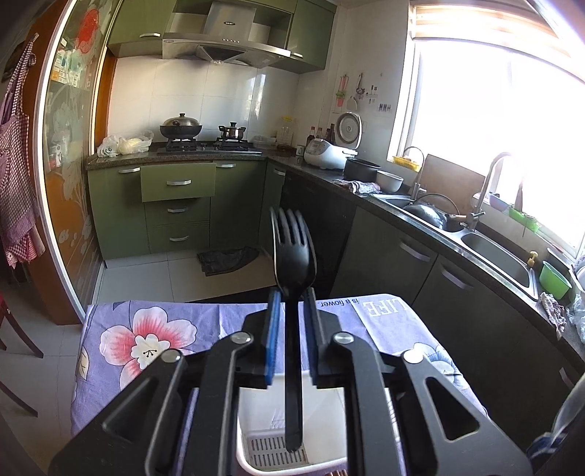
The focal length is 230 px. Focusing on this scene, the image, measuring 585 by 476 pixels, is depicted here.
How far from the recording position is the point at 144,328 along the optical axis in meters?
0.279

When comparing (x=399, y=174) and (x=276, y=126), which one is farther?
(x=276, y=126)

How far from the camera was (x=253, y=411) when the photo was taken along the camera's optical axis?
0.210 meters

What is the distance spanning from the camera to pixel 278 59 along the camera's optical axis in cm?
130.7

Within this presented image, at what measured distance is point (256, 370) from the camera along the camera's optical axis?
2.56 inches

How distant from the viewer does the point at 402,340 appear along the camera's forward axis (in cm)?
34.1

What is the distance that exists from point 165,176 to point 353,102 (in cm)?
142.6

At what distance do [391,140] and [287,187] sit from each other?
29.82 inches

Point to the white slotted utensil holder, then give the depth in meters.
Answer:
[256,414], 0.207 meters

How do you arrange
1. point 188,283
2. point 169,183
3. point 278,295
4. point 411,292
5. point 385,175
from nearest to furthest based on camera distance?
point 278,295, point 411,292, point 385,175, point 169,183, point 188,283

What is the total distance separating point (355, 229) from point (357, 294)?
0.289 m

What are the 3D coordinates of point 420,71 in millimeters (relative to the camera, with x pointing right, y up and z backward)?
(891, 1156, -1020)

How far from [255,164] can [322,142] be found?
0.498m

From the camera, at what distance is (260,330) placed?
0.085 meters

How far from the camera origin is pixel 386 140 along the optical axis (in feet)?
4.262

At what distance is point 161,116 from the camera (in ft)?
4.633

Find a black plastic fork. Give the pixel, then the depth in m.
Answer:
[293, 253], 0.119 m

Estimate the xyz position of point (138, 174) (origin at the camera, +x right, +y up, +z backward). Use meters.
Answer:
(-0.930, 0.404, -1.105)

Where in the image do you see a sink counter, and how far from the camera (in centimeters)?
[475,234], 76.4 centimeters

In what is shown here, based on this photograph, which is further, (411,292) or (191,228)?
(191,228)
